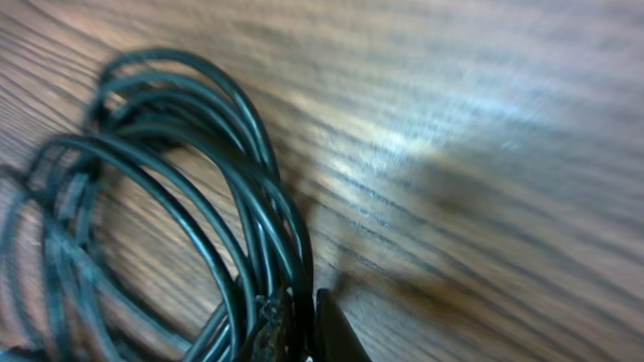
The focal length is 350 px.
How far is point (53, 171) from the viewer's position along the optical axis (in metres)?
0.159

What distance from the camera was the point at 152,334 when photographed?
15.0 centimetres

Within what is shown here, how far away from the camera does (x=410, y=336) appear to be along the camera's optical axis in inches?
4.60

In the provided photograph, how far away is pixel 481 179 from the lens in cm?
11.1

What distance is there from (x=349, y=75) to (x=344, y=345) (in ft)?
0.299

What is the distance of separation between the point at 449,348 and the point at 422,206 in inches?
1.81

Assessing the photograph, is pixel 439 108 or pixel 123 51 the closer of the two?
pixel 439 108

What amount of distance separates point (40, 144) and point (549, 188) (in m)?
0.221

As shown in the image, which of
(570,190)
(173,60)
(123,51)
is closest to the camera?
(570,190)

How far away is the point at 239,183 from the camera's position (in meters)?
0.105

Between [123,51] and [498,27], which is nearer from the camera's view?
[498,27]

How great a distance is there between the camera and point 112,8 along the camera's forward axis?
160 millimetres

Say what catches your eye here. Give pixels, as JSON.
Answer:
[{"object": "strands", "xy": [243, 200]}]

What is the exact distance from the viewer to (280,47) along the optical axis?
133 mm

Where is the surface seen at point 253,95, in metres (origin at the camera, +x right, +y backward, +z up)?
(-0.027, -0.136, 0.034)

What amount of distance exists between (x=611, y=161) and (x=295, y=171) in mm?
96

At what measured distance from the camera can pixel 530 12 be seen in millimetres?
107

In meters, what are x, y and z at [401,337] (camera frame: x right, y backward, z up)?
(0.026, -0.118, -0.052)
